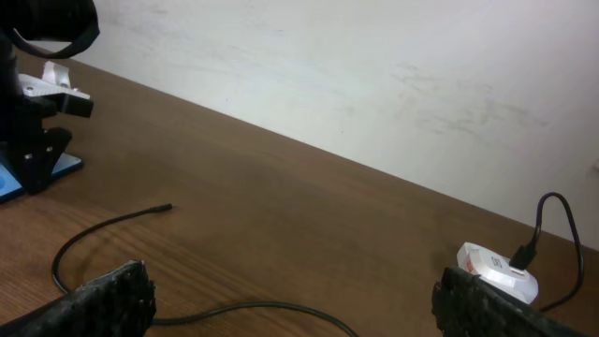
(1) Is the separation between the white adapter at 481,261 and the tool tip below 70cm? Format: JSON
Solution: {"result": true}
